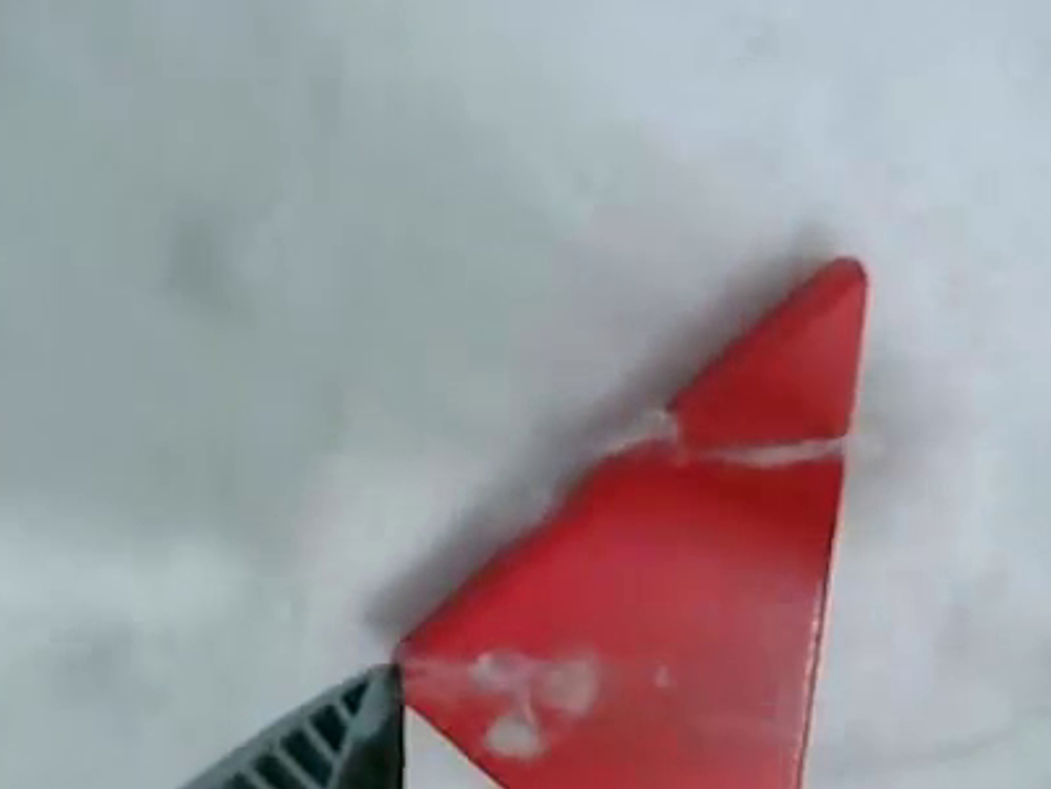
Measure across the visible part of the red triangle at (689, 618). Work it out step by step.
True size: about 4.4 cm
Edges: (465, 589), (820, 636)
Size in pixels = sqrt((820 - 465)^2 + (636 - 589)^2) = 358 px
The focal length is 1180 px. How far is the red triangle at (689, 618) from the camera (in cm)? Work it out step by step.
Depth = focal length * true size / size in pixels = 1180 * 4.4 / 358 = 14.5 cm
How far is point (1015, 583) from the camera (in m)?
0.149
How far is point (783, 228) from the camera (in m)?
0.135
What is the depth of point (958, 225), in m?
0.137
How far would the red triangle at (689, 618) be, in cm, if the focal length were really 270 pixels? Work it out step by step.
Depth = focal length * true size / size in pixels = 270 * 4.4 / 358 = 3.3 cm
